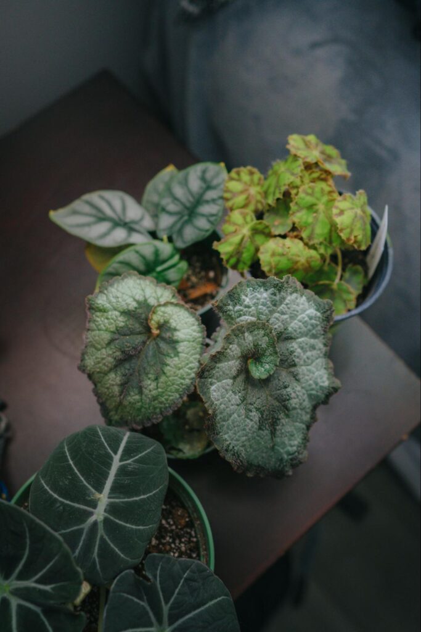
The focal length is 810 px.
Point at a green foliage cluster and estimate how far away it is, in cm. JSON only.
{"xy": [298, 222], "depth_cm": 53.0}
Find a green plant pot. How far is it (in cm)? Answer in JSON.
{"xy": [183, 496], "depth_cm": 53.3}
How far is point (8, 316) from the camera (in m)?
0.677
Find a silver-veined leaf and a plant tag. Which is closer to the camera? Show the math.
Silver-veined leaf: at (103, 498), depth ≈ 46.5 cm
Plant tag: at (377, 245), depth ≈ 56.3 cm
Compare the depths: 46.5 < 56.3
Answer: silver-veined leaf
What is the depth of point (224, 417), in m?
0.468
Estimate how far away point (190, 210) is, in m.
0.582
